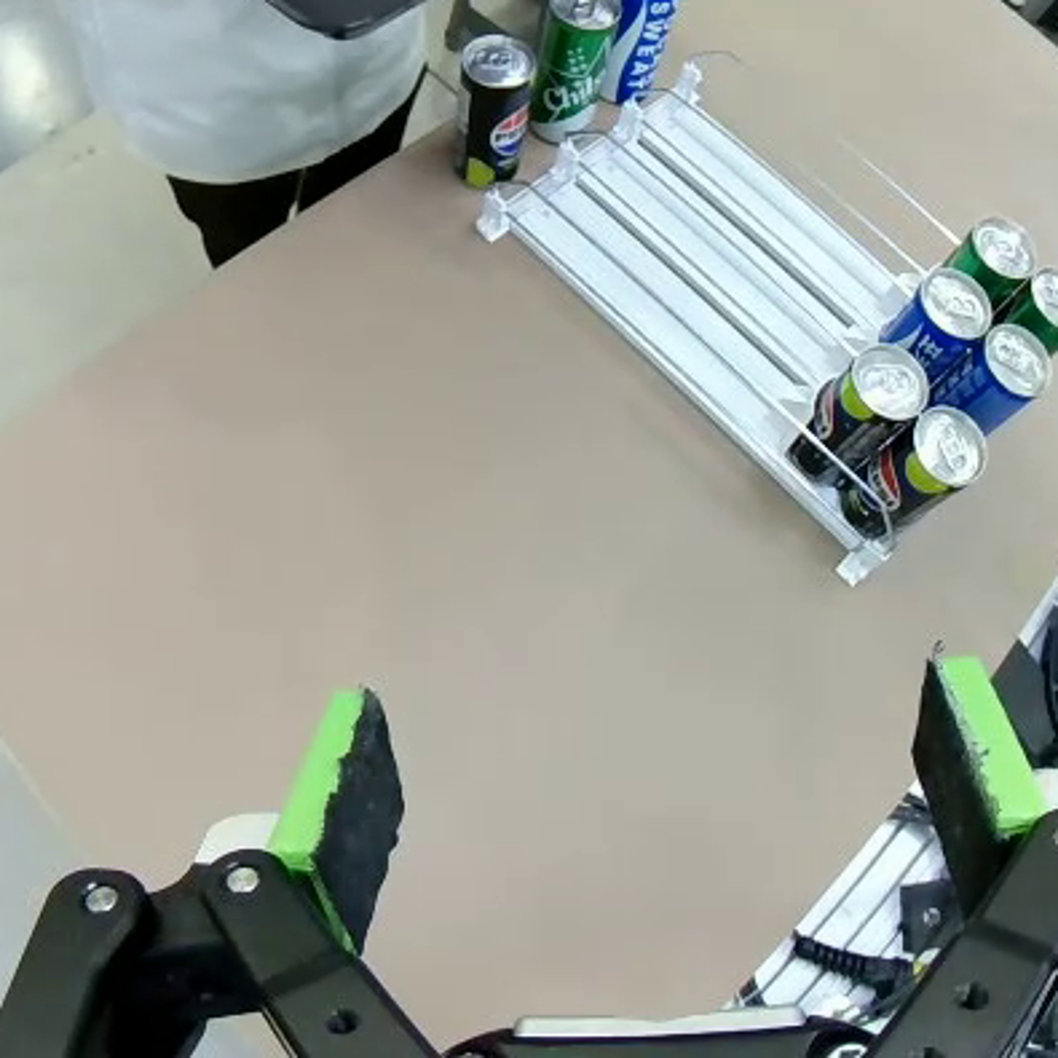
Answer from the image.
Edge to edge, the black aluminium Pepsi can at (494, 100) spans 0.050 metres.
